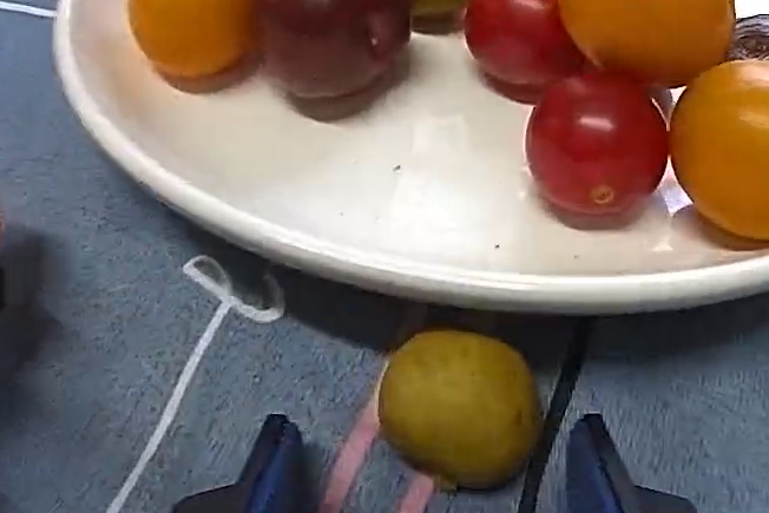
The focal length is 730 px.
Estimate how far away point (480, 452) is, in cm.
11.6
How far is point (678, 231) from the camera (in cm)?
15.1
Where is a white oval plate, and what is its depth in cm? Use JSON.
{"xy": [409, 195], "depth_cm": 16.0}
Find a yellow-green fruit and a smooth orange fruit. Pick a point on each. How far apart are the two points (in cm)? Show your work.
Yellow-green fruit: at (455, 392), depth: about 11.6 cm
Smooth orange fruit: at (763, 146), depth: about 12.7 cm
Offset across the image: about 7.3 cm
Depth offset = 12.7 - 11.6 = 1.1 cm
Distance = sqrt(offset across the image^2 + depth offset^2) = sqrt(7.3^2 + 1.1^2) = 7.4 cm
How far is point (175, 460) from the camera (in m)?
0.128
